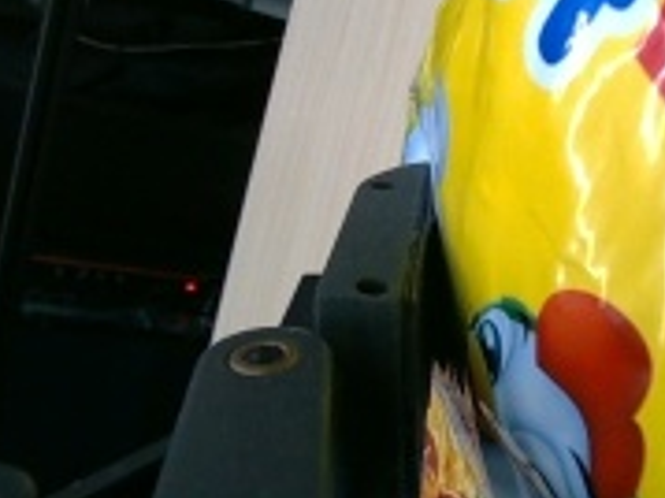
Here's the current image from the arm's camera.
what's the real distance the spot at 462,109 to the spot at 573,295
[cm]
2.8
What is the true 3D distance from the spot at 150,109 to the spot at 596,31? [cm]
182.3
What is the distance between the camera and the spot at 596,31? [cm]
6.4
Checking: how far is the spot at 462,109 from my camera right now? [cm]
8.5
